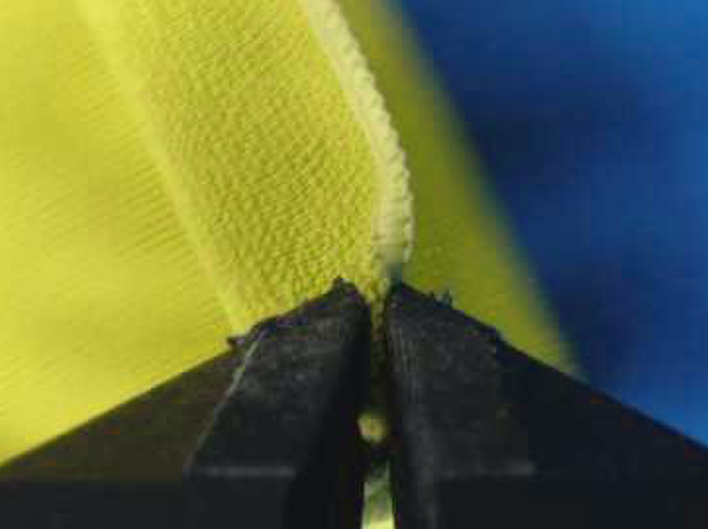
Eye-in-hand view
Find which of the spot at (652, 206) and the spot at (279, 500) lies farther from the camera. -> The spot at (652, 206) is deeper.
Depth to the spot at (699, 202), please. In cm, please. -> 20.8 centimetres, roughly.
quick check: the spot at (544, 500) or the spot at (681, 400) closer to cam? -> The spot at (544, 500) is nearer the lens.
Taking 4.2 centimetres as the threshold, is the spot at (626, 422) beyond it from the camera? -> Yes
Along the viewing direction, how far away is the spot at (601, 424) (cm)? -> Roughly 9.7 centimetres.
